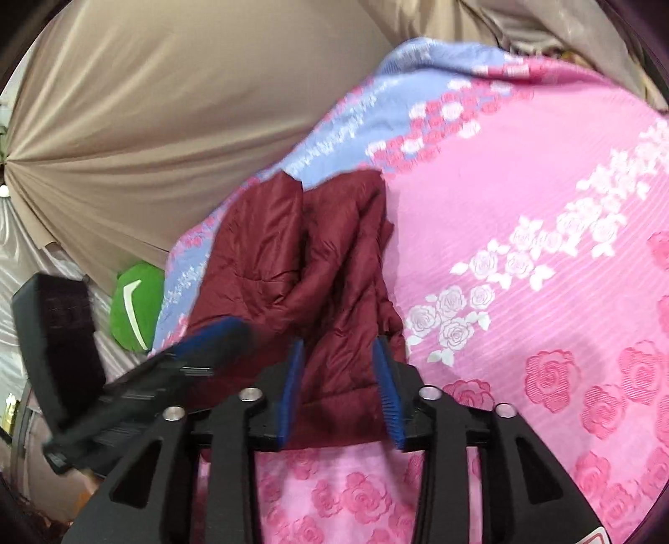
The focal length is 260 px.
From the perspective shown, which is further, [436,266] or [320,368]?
[436,266]

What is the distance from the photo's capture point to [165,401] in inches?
3.02

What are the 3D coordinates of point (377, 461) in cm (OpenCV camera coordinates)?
(2.4, 10.9, 13.1)

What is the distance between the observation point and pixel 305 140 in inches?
22.90

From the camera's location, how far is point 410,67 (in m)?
0.37

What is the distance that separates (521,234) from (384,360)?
0.547 ft

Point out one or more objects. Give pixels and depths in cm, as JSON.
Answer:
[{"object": "bed", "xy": [543, 201], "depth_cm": 16.5}, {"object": "puffy red coat", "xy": [317, 260], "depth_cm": 18.3}]

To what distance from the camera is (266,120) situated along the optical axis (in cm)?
52.0

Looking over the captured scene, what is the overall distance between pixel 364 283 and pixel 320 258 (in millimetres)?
37

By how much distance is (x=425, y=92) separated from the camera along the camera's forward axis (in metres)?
0.34

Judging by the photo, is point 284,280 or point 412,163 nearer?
point 284,280

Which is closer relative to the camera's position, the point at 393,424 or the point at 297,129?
the point at 393,424

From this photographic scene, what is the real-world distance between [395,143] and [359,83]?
302mm

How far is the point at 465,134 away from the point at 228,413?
0.38m

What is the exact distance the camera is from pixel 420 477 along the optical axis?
10.8cm

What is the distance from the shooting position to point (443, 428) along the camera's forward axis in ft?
0.20

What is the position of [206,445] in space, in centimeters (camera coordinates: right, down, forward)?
(-4.2, 5.1, 6.2)

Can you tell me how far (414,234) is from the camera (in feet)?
0.80
